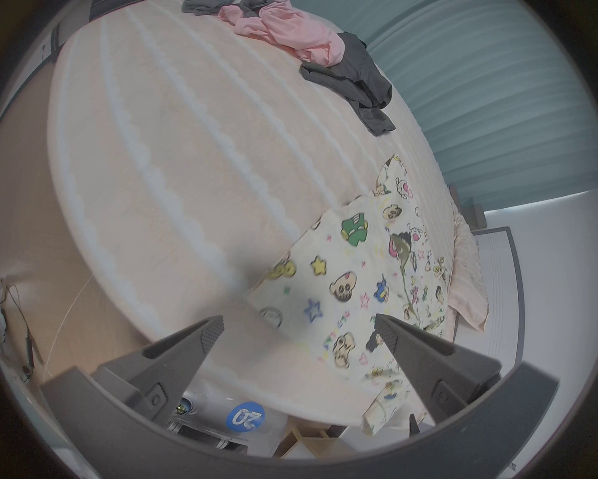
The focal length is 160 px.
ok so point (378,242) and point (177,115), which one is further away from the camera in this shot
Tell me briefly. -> From the camera's viewpoint, the farther of point (378,242) and point (177,115) is point (378,242).
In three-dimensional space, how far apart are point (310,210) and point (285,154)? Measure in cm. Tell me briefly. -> Straight-line distance, point (310,210) to point (285,154): 7.3 centimeters.
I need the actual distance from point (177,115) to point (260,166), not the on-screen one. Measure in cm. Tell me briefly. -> The actual distance between point (177,115) and point (260,166) is close to 10.7 centimeters.
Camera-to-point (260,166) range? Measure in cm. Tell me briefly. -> From the lens, point (260,166) is about 15.7 centimeters away.
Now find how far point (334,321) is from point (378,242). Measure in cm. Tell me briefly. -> Taking depth into account, point (378,242) and point (334,321) are 13.4 centimeters apart.
